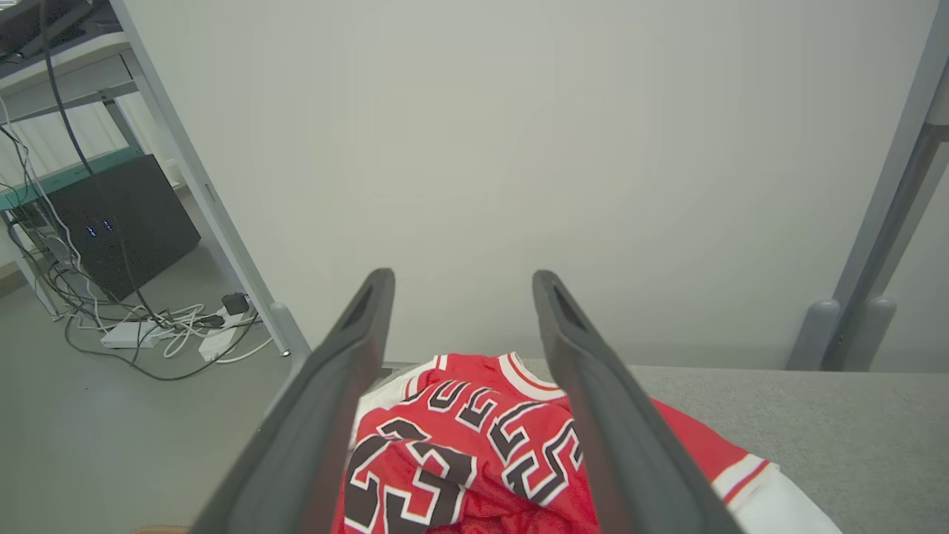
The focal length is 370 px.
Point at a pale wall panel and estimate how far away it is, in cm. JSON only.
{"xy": [519, 149], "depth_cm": 51.8}
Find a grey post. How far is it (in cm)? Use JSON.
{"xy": [875, 259], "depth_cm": 49.3}
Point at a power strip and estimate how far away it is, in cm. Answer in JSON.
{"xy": [219, 343], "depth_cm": 134.9}
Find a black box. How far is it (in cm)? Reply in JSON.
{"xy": [110, 223], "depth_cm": 141.6}
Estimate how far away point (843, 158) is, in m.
0.434
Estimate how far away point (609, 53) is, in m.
0.436
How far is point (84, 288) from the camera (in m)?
1.601
